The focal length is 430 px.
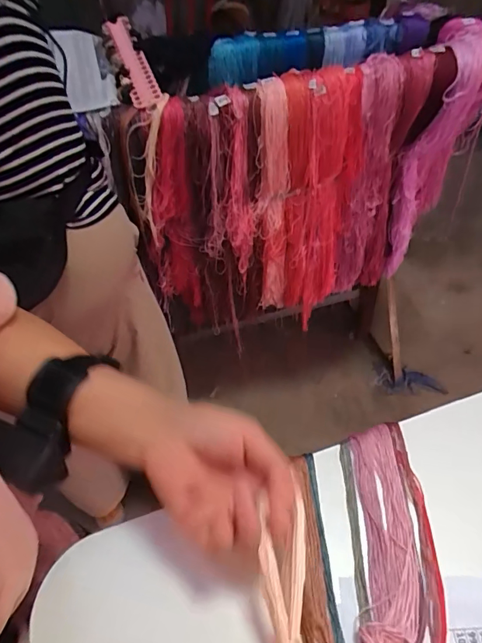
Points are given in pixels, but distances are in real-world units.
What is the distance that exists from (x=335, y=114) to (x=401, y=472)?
0.75 metres

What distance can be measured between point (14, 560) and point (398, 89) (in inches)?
39.22

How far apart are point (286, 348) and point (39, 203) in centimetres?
129.7

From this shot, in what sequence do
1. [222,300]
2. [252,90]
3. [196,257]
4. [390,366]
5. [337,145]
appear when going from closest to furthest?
[252,90], [337,145], [196,257], [222,300], [390,366]

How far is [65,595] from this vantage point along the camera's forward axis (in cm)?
31.5

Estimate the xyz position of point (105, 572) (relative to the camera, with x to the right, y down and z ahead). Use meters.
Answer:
(-0.101, 0.187, 0.324)

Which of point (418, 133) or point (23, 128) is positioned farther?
point (418, 133)

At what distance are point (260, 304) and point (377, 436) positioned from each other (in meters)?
0.82

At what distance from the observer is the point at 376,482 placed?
1.151ft

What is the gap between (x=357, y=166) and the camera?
0.96m

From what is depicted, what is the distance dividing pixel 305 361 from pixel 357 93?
41.39 inches

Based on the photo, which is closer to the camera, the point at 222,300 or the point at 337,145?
the point at 337,145

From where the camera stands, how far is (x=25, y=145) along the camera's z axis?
0.53m

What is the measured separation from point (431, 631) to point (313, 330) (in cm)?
150.5

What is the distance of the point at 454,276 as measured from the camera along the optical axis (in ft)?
6.44

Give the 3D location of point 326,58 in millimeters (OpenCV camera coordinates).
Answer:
(200, -616, 1019)

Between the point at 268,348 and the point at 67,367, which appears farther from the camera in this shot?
the point at 268,348

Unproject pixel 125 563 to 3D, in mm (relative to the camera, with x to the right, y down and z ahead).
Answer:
(-87, 182, 327)

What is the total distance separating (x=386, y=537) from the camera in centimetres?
32.0

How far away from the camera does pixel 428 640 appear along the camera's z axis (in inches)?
10.93

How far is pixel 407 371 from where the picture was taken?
1.53m

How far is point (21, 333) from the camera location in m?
0.33

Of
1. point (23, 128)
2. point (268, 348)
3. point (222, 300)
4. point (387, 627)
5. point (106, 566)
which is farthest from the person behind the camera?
point (268, 348)
